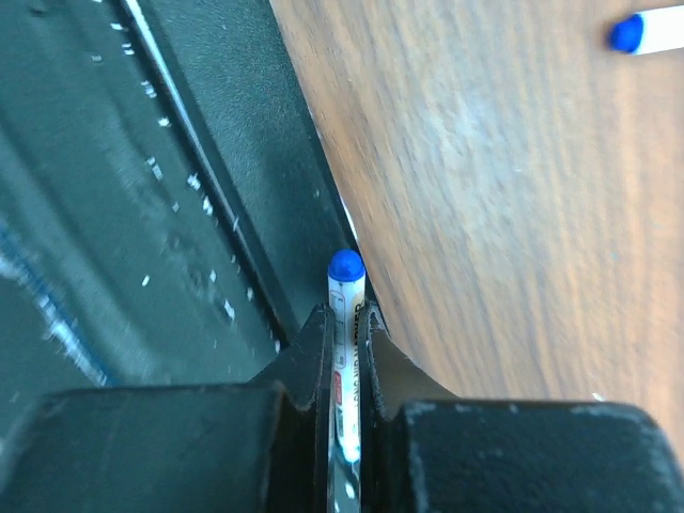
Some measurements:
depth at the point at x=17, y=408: 14.5 centimetres.
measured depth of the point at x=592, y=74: 11.6 centimetres.
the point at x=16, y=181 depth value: 11.6 centimetres.
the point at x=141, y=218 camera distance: 12.4 centimetres.
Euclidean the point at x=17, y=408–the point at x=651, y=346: 23.2 centimetres.
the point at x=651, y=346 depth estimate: 15.8 centimetres.
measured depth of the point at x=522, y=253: 13.9 centimetres.
